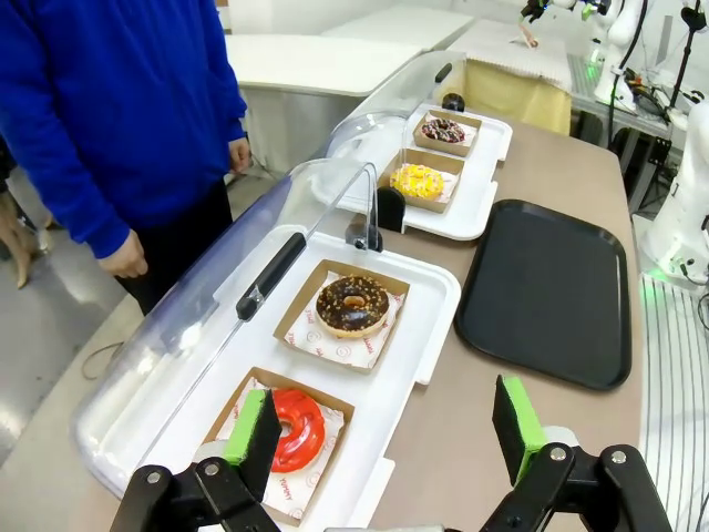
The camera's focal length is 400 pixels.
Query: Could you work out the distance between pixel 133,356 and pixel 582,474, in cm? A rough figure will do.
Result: 34 centimetres
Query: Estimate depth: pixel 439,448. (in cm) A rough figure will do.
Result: 41 centimetres
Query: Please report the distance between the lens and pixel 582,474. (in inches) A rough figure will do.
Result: 3 inches
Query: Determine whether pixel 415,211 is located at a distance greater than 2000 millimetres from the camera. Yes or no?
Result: no
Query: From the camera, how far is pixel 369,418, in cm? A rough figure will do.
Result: 43 centimetres
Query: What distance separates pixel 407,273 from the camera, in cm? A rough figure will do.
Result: 56 centimetres
